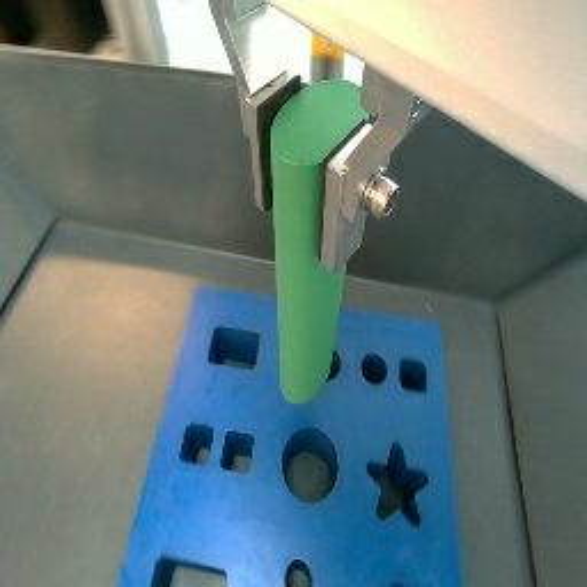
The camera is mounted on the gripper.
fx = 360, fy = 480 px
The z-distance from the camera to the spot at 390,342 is 32.1cm.
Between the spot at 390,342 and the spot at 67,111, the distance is 36.7cm.
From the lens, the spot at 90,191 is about 42.2cm away.
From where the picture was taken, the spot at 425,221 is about 36.4cm away.
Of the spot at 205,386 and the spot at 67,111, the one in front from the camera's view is the spot at 205,386.
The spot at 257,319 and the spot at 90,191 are 25.0cm apart.
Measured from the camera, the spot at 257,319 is 33.2cm away.
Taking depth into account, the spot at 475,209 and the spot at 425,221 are 4.6cm apart.
